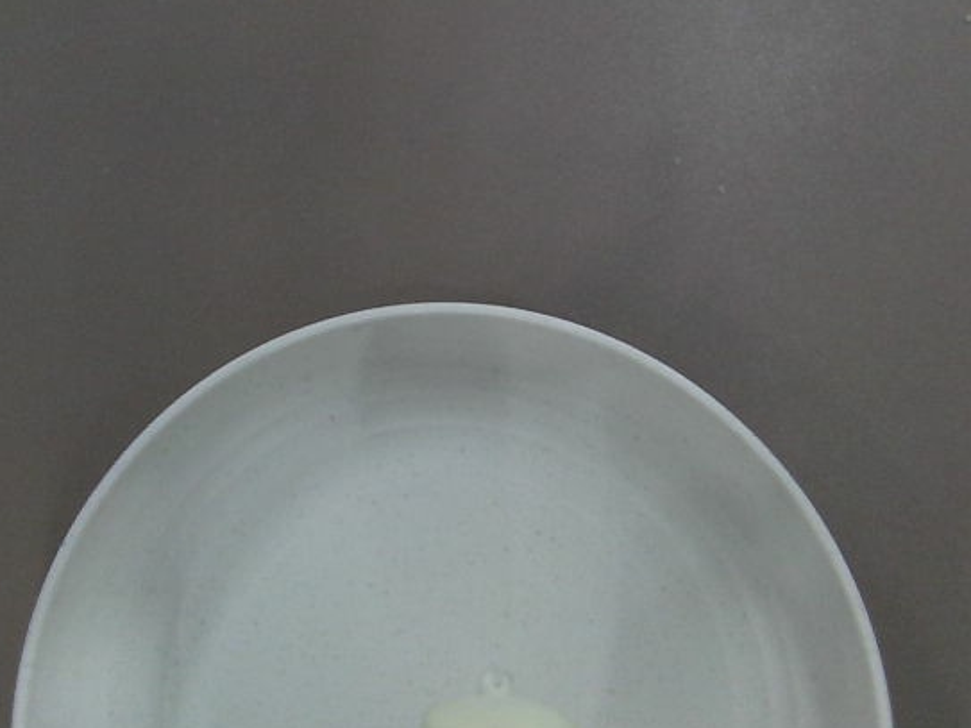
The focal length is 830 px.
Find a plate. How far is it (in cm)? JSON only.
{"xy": [412, 499], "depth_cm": 21.4}
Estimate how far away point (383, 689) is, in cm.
20.8
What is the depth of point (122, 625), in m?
0.204
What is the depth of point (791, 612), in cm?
19.3
